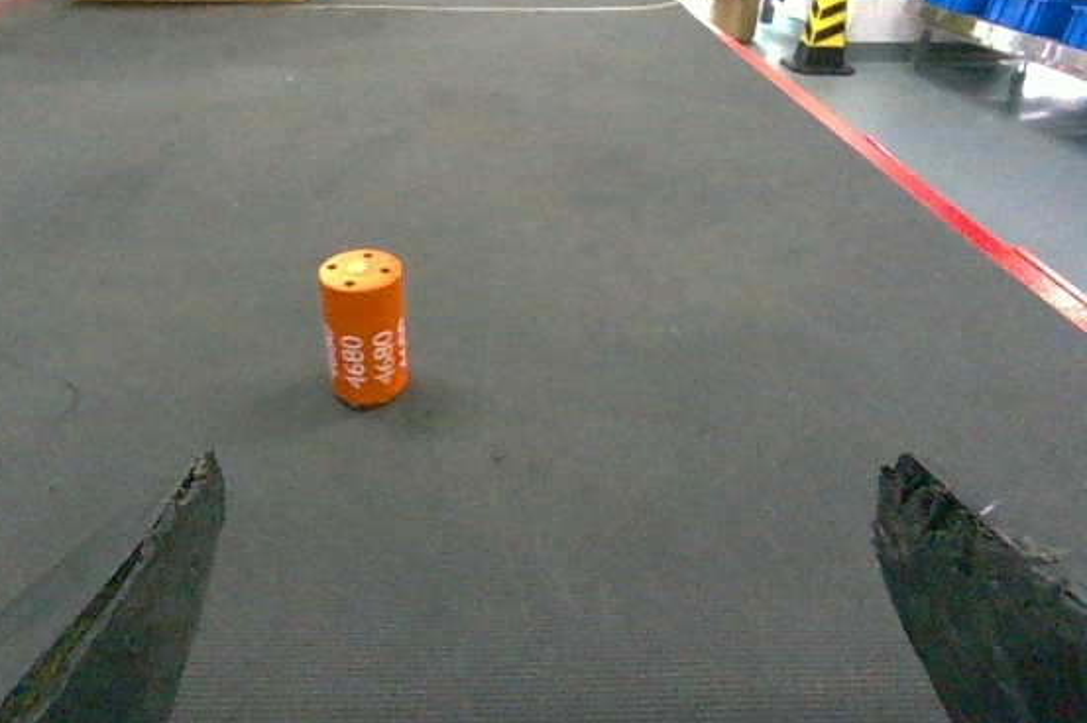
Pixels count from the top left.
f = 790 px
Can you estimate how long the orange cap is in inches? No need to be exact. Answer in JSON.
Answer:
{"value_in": 3}
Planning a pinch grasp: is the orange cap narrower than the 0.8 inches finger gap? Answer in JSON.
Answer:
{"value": false}
